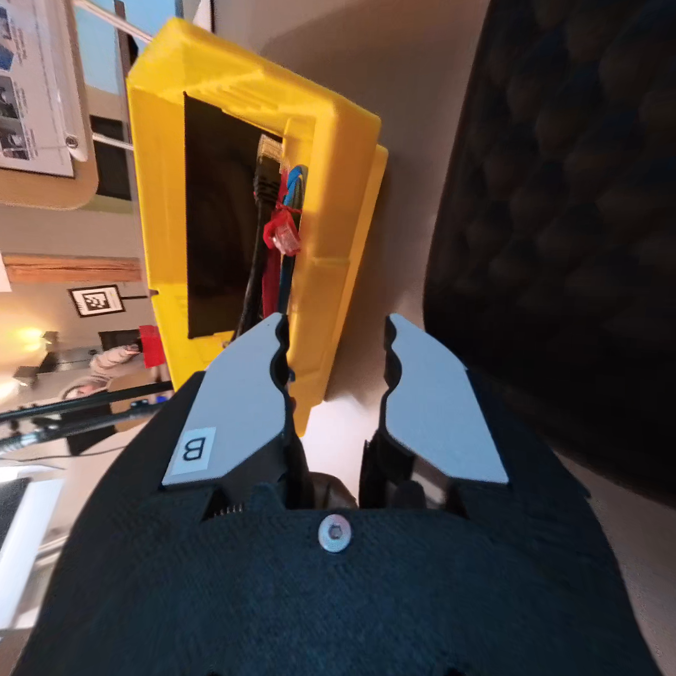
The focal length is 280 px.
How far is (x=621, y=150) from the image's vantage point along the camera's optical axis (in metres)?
0.072

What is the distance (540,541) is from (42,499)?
0.829 metres

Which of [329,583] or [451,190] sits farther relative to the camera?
[451,190]

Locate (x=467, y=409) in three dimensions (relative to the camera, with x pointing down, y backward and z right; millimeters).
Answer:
(20, -78, 35)

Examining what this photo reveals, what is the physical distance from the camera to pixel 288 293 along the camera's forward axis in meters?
0.156

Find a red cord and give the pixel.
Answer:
(269,278)

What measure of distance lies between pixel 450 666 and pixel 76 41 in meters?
0.592

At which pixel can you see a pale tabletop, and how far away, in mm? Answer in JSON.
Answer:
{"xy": [384, 55], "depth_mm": 152}

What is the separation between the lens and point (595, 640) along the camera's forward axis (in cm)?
3.9

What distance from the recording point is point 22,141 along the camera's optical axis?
34.0 centimetres

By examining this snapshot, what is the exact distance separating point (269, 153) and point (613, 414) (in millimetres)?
178

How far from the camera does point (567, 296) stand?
84mm

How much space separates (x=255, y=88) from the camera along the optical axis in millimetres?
122

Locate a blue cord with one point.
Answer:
[296,183]

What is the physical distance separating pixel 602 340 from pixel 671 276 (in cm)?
2.0

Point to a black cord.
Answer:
(263, 190)

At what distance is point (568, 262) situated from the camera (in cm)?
8.3

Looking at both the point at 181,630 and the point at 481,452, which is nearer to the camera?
the point at 181,630

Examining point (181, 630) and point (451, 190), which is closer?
point (181, 630)

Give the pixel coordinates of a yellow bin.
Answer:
(234,110)

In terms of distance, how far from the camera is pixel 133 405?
63.1 cm

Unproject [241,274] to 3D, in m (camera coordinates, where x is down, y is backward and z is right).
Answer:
(-0.061, -0.272, -0.092)
